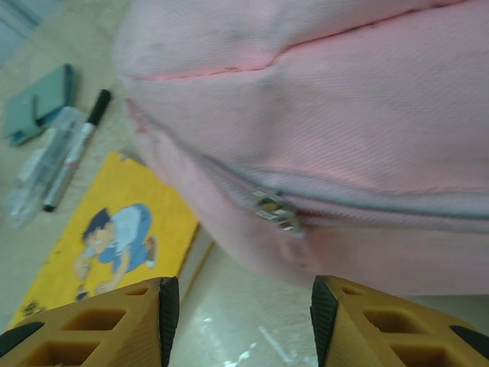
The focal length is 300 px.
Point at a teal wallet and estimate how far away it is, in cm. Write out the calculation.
Position in the image: (34, 107)
Opposite edges: (4, 130), (74, 81)
Size in the image = √((74 − 4)² + (130 − 81)²) = 85 px
Actual size ≈ 11.2 cm
Distance = focal length × actual size ÷ size in the image = 300 × 11.2 ÷ 85 = 39.5 cm
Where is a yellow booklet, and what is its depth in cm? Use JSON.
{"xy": [133, 232], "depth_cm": 23.2}
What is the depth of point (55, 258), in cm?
26.3
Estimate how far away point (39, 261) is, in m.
0.288
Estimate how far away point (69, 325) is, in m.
0.063
